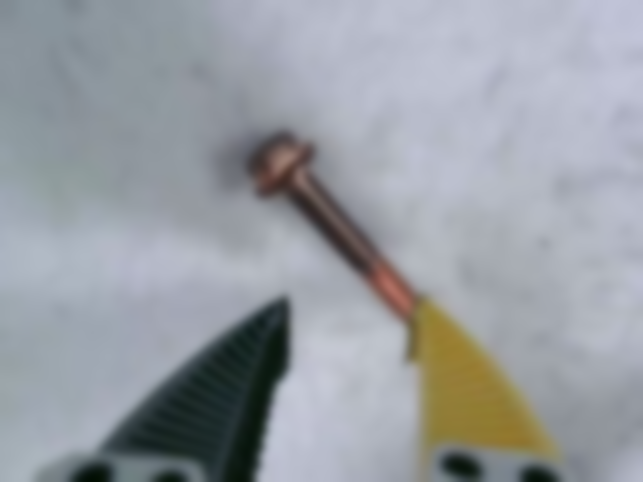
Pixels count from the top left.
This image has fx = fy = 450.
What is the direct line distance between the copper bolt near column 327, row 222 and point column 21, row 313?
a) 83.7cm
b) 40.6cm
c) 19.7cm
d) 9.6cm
d
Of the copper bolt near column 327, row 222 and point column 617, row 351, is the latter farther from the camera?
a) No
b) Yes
b
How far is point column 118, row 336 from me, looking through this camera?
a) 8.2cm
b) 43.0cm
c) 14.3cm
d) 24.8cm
c
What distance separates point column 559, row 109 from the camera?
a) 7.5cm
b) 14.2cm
b
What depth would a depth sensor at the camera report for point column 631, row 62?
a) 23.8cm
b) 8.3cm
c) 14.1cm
c
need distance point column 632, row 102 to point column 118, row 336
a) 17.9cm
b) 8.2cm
a
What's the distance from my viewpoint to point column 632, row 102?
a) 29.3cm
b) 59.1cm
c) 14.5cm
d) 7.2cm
c
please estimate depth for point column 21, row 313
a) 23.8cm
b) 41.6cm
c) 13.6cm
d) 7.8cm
c
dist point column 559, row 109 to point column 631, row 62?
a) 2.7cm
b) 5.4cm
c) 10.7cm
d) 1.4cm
a
